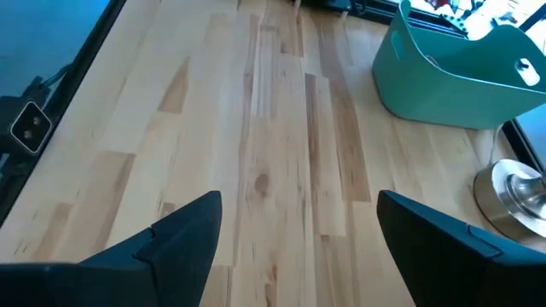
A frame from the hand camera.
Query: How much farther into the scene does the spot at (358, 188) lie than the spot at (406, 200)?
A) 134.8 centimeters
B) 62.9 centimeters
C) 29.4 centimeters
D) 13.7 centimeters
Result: C) 29.4 centimeters
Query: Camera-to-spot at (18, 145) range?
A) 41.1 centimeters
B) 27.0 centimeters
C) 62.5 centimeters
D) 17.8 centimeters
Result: B) 27.0 centimeters
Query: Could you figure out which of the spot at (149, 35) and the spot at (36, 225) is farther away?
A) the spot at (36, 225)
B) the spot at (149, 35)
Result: B) the spot at (149, 35)
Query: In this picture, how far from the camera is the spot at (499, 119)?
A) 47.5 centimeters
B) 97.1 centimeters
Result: A) 47.5 centimeters
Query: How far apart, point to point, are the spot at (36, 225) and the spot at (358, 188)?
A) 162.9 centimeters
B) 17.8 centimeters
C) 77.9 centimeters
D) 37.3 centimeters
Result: D) 37.3 centimeters
